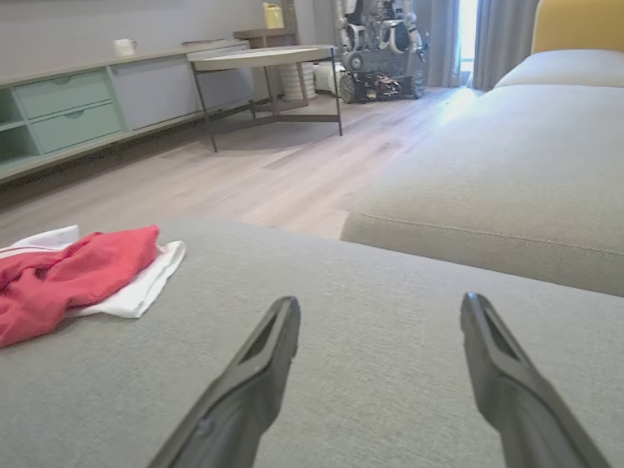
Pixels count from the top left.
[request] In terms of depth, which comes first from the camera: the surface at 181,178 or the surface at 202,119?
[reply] surface at 181,178
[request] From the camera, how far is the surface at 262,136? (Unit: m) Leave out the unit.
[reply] 2.63
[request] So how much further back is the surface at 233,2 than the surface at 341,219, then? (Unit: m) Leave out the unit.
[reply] 1.79
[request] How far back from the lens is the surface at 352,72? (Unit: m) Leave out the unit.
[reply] 3.37
